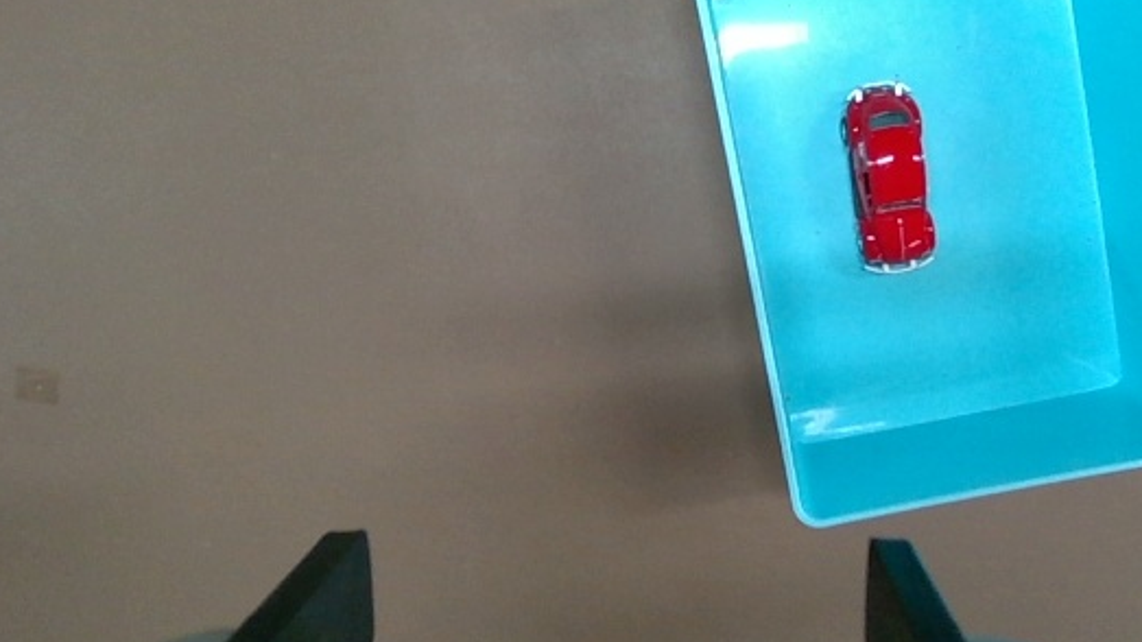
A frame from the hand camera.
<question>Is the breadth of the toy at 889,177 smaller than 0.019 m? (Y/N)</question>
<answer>N</answer>
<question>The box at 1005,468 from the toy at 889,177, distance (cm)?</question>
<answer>17.9 cm</answer>
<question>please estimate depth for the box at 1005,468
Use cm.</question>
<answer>47.9 cm</answer>
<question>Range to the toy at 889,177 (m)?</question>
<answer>0.498 m</answer>
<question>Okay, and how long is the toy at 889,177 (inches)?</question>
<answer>4.3 in</answer>
